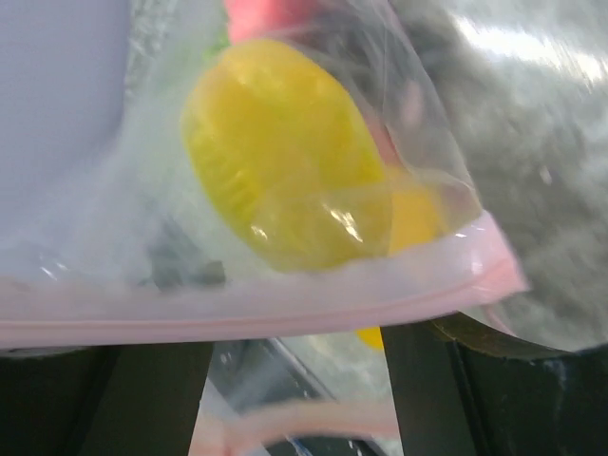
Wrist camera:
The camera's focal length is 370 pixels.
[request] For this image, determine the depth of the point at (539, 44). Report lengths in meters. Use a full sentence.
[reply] The camera depth at the point at (539, 44) is 0.192 metres.
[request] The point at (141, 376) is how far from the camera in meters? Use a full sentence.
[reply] From where the picture was taken, the point at (141, 376) is about 0.076 metres away.
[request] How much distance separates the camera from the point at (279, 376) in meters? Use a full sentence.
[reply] From where the picture was taken, the point at (279, 376) is about 0.392 metres away.
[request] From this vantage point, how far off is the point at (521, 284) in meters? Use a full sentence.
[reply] From the lens, the point at (521, 284) is about 0.218 metres away.
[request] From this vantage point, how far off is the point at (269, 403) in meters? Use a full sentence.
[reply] The point at (269, 403) sits 0.410 metres from the camera.
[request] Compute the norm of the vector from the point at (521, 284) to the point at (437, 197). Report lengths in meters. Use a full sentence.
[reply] The straight-line distance between the point at (521, 284) and the point at (437, 197) is 0.071 metres.
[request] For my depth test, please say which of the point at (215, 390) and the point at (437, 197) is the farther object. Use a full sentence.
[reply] When the point at (215, 390) and the point at (437, 197) are compared by camera distance, the farther is the point at (215, 390).
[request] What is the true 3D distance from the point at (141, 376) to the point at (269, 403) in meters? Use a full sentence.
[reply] The straight-line distance between the point at (141, 376) and the point at (269, 403) is 0.373 metres.
